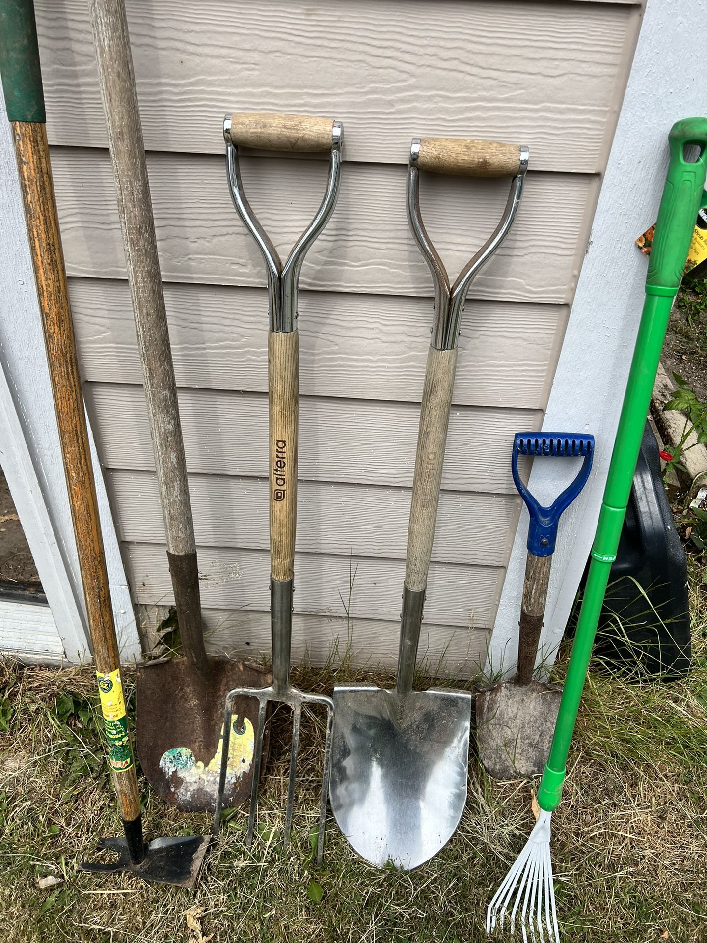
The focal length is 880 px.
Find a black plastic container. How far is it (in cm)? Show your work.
Location: (648, 581)
Edge pixels: (646, 673), (649, 426)
Span in the image = sqrt((649 - 646)^2 + (673 - 426)^2) = 247 px
Actual span ≈ 39.5 cm
Depth = focal length * actual span / span in the image = 880 * 39.5 / 247 = 140.7 cm
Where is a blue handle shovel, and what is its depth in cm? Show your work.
Location: (527, 698)
Edge pixels: (507, 777), (555, 432)
Span in the image = sqrt((555 - 507)^2 + (777 - 432)^2) = 348 px
Actual span ≈ 52.6 cm
Depth = focal length * actual span / span in the image = 880 * 52.6 / 348 = 133.0 cm
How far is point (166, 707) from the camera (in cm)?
130.7
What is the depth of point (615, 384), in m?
1.119
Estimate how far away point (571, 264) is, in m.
1.051
